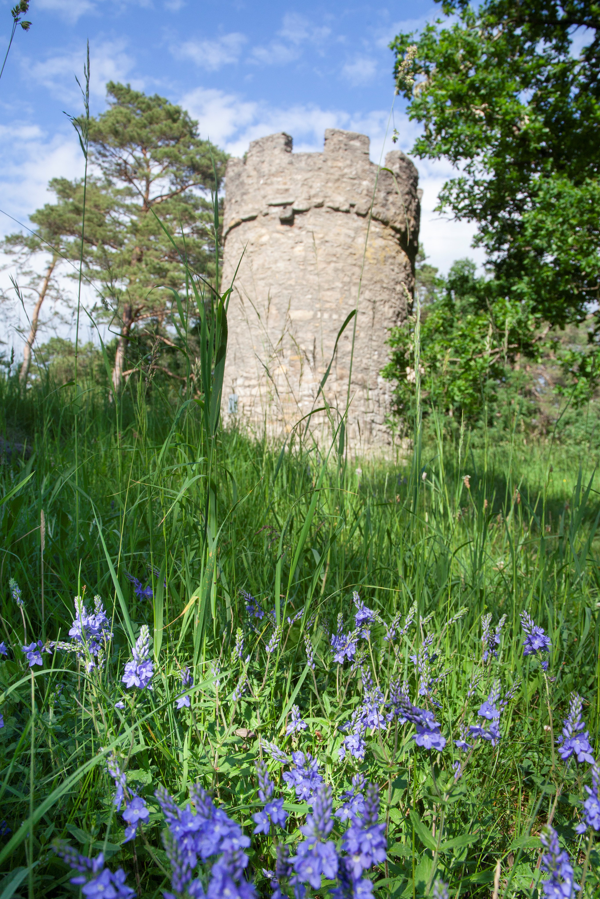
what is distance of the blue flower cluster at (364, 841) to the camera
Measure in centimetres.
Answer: 38.7 cm
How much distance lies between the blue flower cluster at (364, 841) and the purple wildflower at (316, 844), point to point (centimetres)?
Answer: 3.2 cm
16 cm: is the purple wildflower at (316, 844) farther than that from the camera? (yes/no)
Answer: yes
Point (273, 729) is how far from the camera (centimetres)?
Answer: 54.4 cm
